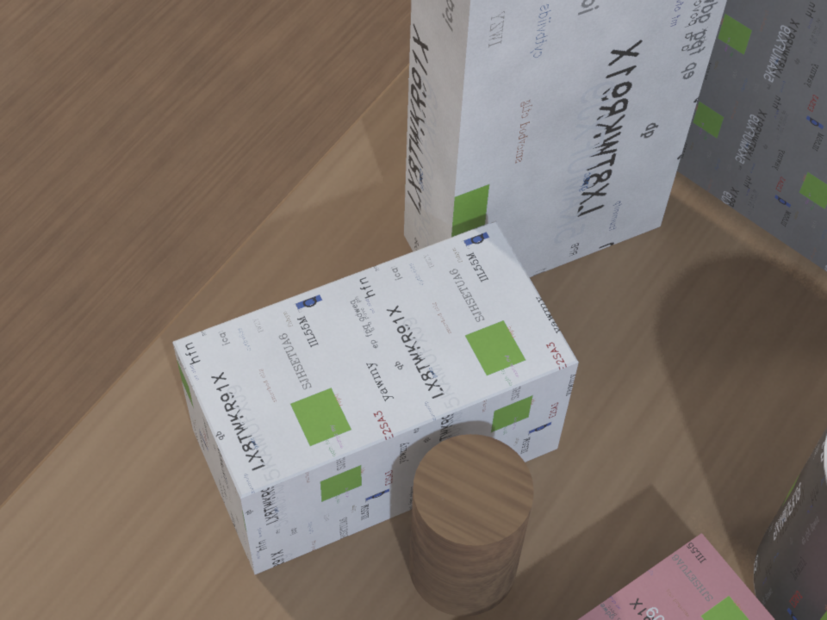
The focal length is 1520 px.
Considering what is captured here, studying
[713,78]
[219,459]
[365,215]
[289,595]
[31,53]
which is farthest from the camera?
[31,53]

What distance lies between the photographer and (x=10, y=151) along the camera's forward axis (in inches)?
57.44

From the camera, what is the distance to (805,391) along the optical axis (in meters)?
0.604

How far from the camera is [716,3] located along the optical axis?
52.0 centimetres

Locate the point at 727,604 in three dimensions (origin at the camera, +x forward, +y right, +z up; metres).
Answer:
(0.521, 0.108, -0.101)

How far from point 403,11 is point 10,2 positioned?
0.402 m

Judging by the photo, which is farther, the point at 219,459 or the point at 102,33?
the point at 102,33

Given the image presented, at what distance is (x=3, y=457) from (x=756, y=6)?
911 millimetres

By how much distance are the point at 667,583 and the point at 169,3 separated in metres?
1.162

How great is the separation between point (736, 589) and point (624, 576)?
0.169ft

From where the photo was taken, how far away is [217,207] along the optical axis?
1.431m

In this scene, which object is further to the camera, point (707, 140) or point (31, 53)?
point (31, 53)

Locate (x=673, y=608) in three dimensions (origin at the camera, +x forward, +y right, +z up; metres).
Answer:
(0.520, 0.089, -0.102)

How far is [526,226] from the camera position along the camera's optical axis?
591mm

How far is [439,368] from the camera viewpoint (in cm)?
52.5

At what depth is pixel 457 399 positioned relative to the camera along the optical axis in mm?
519

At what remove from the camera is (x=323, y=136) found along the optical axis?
4.845ft

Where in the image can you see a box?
(371, 389)
